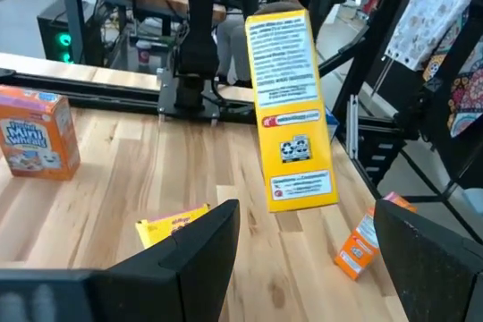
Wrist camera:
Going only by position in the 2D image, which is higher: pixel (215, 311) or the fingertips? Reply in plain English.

In the 2D image, the fingertips appear higher than pixel (215, 311).

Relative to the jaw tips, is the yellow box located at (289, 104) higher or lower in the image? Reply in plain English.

The yellow box located at (289, 104) is higher in the image.

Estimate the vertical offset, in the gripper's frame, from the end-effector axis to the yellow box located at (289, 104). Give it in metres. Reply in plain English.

For the arm to point straight at the yellow box located at (289, 104), its up/down shift in gripper coordinates is 0.030 metres up.

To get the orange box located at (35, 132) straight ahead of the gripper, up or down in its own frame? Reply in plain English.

In the end effector's frame, the vertical direction toward the orange box located at (35, 132) is down.

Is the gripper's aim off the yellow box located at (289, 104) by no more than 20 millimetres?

no

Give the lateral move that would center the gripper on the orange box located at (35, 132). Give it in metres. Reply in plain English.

Taken left-right from the claw, the orange box located at (35, 132) is located 0.330 metres left.

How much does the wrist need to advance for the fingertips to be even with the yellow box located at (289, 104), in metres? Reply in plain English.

Moving straight along its axis, the tool tip reaches the level of the yellow box located at (289, 104) after 0.077 metres.

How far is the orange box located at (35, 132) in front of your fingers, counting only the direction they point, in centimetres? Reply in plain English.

Measured along the approach axis, the fingertips are short of the orange box located at (35, 132) by 26.1 centimetres.

